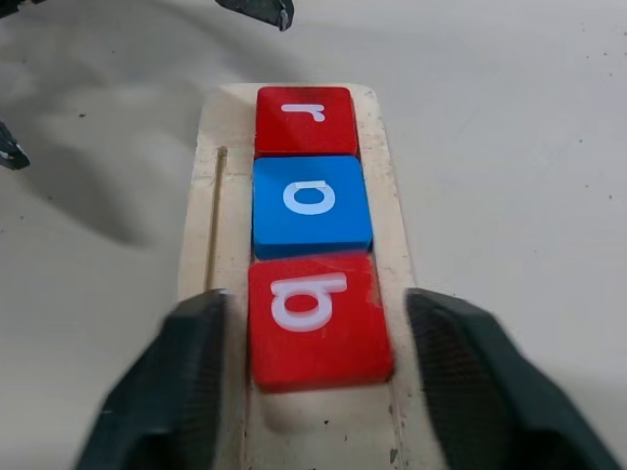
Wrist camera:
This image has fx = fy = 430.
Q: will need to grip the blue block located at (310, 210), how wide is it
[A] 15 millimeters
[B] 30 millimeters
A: B
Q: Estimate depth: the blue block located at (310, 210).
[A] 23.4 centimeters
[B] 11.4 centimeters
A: B
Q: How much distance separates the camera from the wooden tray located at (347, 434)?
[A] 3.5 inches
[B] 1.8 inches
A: A
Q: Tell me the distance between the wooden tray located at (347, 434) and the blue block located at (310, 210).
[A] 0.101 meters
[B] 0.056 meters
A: B
